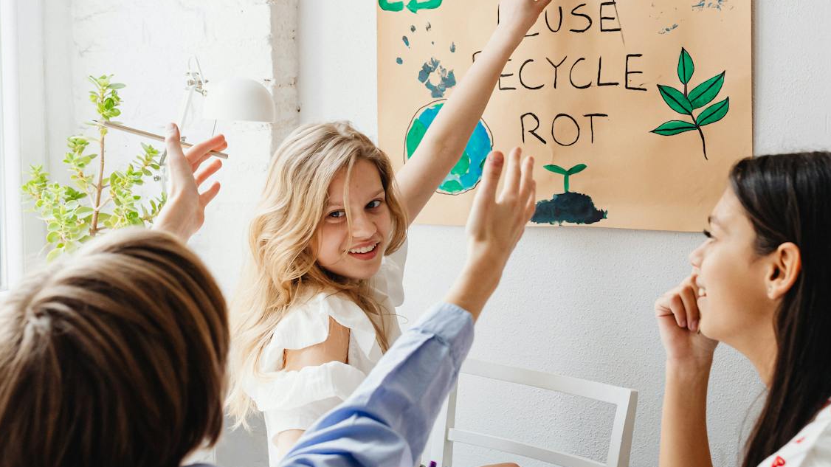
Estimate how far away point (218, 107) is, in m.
1.825
